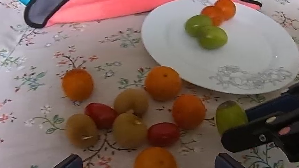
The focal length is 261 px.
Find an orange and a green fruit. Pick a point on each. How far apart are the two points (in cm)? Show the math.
Orange: pixel (155, 167), depth ~ 18.2 cm
Green fruit: pixel (230, 117), depth ~ 19.1 cm
Gap across the image ~ 6.7 cm
Depth gap = 19.1 - 18.2 = 0.9 cm
Distance = sqrt(gap across the image**2 + depth gap**2) = sqrt(6.7**2 + 0.9**2) = 6.8 cm
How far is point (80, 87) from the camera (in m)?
0.236
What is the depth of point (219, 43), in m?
0.294
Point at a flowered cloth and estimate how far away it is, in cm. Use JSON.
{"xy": [10, 50], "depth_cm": 30.7}
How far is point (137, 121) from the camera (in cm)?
21.0
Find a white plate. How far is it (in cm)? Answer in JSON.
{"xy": [255, 53], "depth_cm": 30.6}
